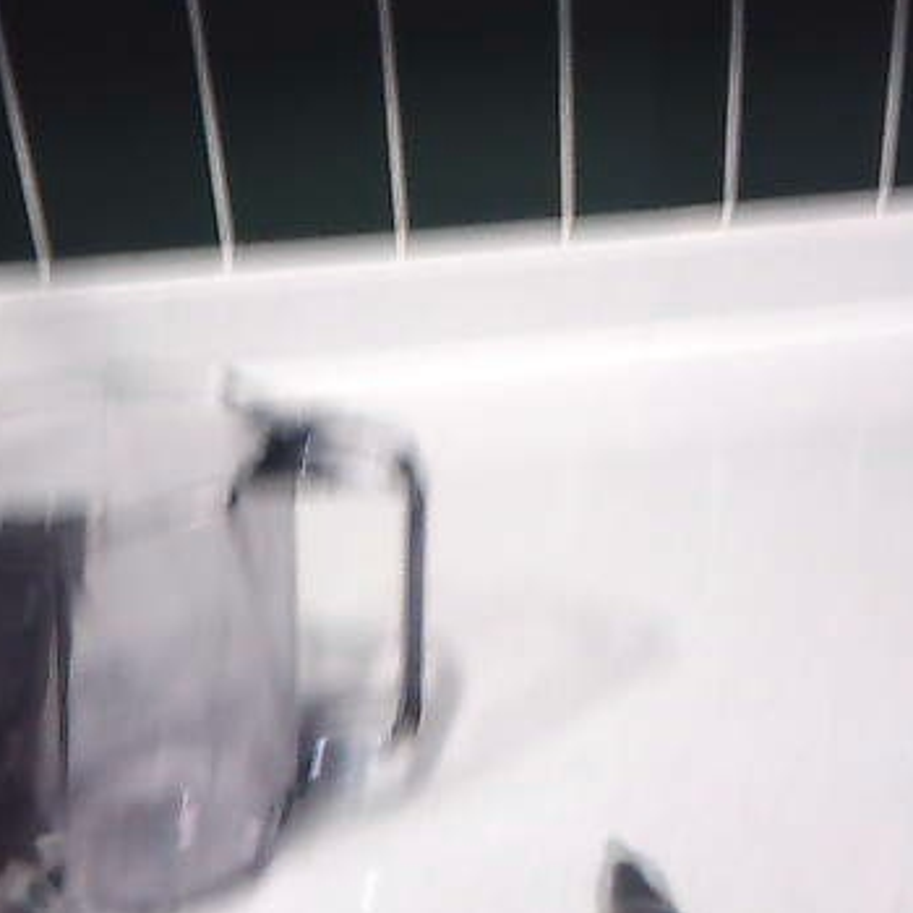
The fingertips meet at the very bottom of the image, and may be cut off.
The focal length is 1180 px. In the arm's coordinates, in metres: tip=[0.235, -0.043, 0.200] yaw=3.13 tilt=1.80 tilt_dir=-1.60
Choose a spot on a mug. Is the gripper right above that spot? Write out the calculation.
Mug: at (129, 640)
Spot straight below the gripper: below the picture
Error right in the picture ≈ -0.060 m
Error up in the picture ≈ 0.126 m
Picture right, in the arm's axes = (cos(yaw), sin(yaw)) = (cos(3.13), sin(3.13)) = (-1.000, 0.012)
Picture up, in the arm's axes = (-sin(yaw), cos(yaw)) = (-0.012, -1.000)
Move = error right × picture right + error up × picture up = -0.060 × (-1.000, 0.012) + 0.126 × (-0.012, -1.000) = (0.058, -0.127) m
New position = tip + move = (0.235, -0.043) + (0.058, -0.127) = (0.293, -0.170) m
Length of the move = √(0.058² + (-0.127)²) = 0.140 m
Lined up (within 0.02 m)? 0.140 ≥ 0.02, so no
